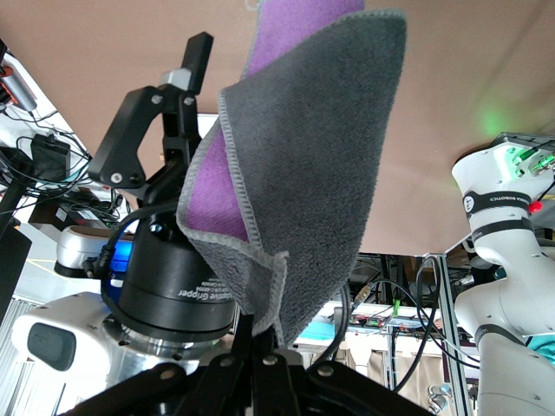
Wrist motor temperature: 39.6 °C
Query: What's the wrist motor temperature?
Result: 39.6 °C
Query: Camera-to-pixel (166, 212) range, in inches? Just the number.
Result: 8.2
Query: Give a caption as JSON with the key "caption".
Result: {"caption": "A grey and purple cloth by a black robot gripper, with a white robot arm in the background"}
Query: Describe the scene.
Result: A black robot gripper is in front of a grey and purple cloth with stitched edges, which hangs close to the camera. A white robot arm stands on the right, with a plain brownish surface behind. Cables, metal framing and other equipment are scattered around the edges.
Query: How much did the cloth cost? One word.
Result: Unknown
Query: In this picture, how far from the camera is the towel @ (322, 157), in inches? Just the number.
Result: 6.4
